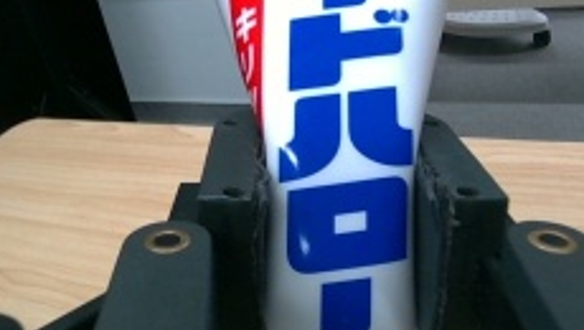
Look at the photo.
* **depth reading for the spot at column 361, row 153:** 9 cm
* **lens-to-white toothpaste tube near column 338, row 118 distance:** 9 cm
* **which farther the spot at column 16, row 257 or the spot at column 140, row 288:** the spot at column 16, row 257
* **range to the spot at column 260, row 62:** 9 cm
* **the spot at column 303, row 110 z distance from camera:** 9 cm
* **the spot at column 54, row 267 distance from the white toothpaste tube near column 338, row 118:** 32 cm
